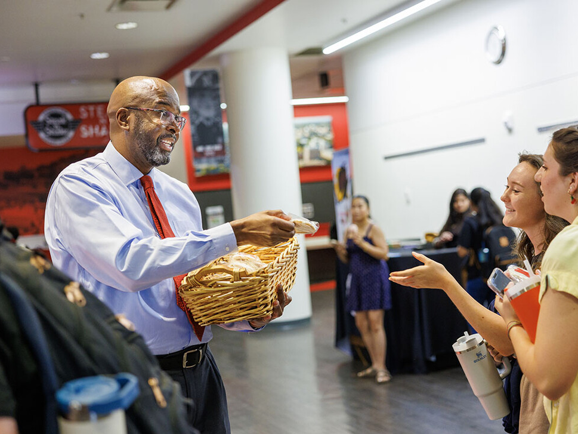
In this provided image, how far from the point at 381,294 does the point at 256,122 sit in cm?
320

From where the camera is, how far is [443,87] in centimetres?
735

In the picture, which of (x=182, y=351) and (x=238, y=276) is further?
(x=182, y=351)

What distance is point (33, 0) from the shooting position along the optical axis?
6.19 meters

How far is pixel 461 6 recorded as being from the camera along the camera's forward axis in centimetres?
692

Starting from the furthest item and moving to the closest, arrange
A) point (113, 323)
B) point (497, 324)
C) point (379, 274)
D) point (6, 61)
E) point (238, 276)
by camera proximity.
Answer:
point (6, 61) > point (379, 274) > point (497, 324) > point (238, 276) > point (113, 323)

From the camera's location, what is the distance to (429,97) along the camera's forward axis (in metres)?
7.60

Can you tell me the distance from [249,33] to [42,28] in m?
2.29

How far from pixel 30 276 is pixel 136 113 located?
1.26m

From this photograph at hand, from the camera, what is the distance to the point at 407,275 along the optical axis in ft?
6.48

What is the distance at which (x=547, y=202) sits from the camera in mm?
1728

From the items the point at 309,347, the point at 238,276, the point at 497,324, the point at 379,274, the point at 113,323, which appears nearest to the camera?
the point at 113,323

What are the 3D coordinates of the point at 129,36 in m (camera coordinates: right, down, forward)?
(-1.93, -2.18, 7.87)

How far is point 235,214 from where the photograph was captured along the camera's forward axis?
27.5 ft

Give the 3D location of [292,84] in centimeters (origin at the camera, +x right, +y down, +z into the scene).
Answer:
(7, -244, 1210)

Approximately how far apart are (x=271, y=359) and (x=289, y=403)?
5.50ft

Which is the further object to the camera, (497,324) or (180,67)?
(180,67)

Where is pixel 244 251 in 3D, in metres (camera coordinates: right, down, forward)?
(-0.14, 0.11, 2.06)

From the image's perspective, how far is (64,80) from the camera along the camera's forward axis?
33.9 feet

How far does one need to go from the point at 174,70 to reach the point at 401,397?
21.0ft

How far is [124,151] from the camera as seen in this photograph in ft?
6.83

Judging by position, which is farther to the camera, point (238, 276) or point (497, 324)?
point (497, 324)

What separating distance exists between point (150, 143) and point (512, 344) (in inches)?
48.2
